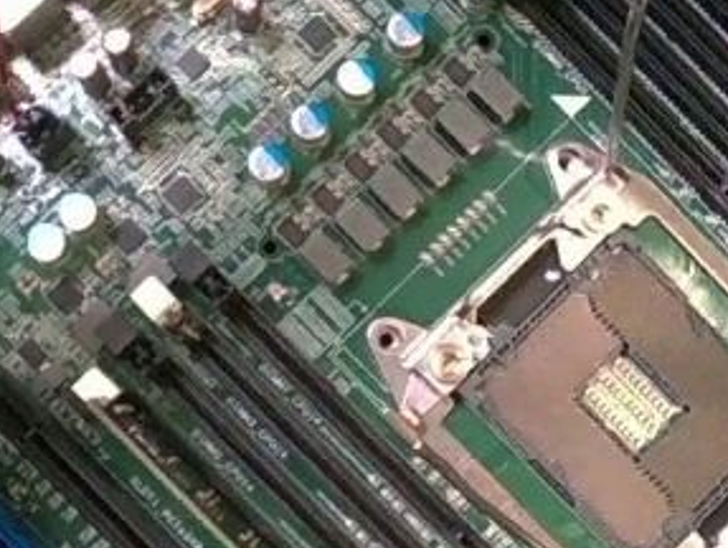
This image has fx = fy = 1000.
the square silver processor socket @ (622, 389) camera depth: 222 mm
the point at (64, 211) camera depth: 212 mm
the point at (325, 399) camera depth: 213 mm
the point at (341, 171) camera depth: 224 mm
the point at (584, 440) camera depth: 219 mm
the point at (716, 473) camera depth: 220 mm
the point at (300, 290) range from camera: 221 mm
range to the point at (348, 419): 213 mm
